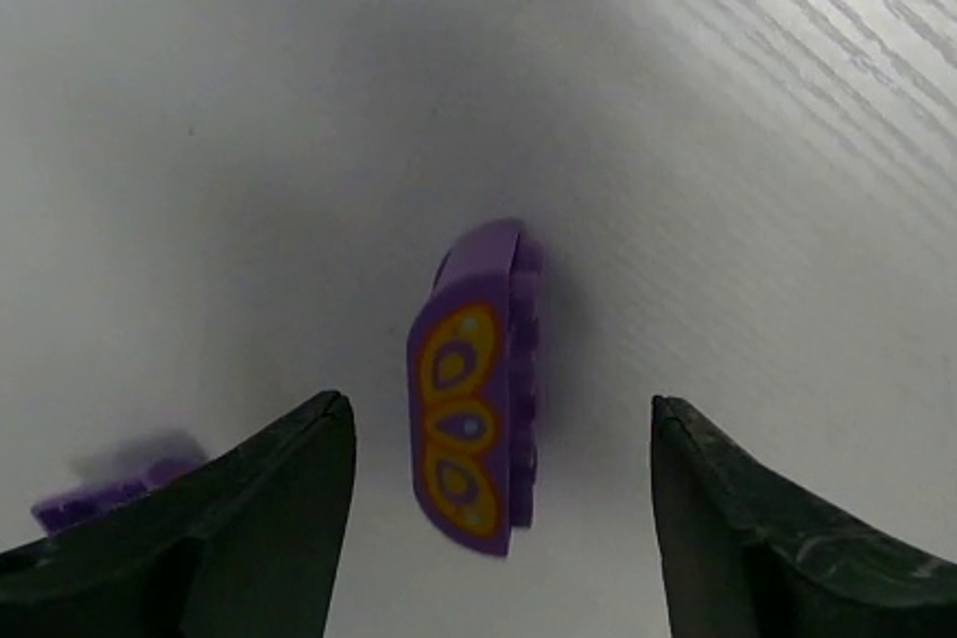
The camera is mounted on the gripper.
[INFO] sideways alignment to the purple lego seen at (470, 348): 0.2 inches left
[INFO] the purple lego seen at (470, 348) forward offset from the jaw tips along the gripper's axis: 0.6 inches
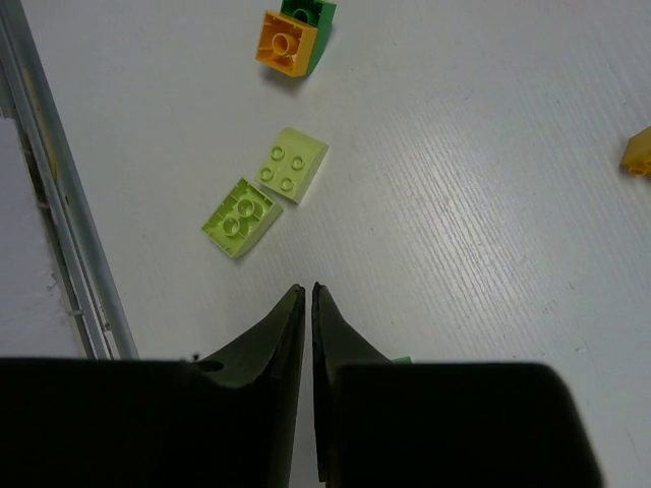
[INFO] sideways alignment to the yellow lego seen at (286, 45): 0.9 inches left
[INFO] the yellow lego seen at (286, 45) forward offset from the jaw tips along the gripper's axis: 7.8 inches
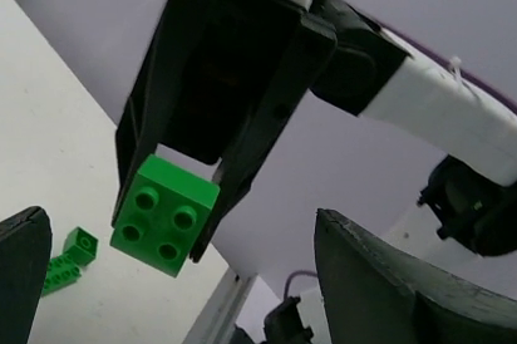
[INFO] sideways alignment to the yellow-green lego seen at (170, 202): 0.2 inches left
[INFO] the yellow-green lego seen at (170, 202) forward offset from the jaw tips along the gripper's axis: 1.1 inches
